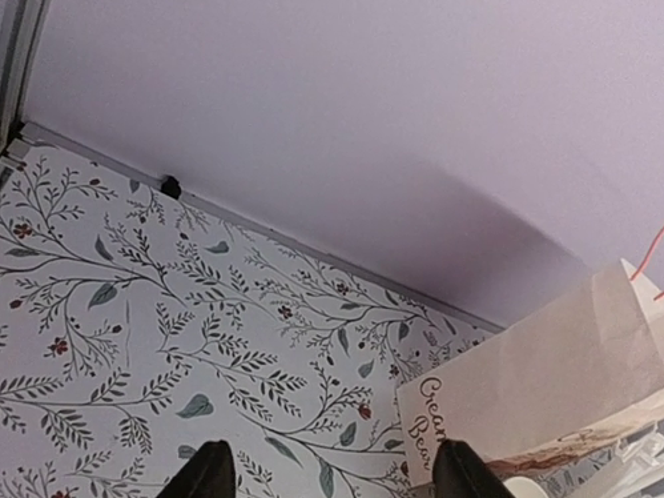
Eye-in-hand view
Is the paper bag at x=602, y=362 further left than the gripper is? Nope.
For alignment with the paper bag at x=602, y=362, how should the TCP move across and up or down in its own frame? 0.199 m right / 0.125 m down.
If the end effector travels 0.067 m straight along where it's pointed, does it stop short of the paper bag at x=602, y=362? Yep.
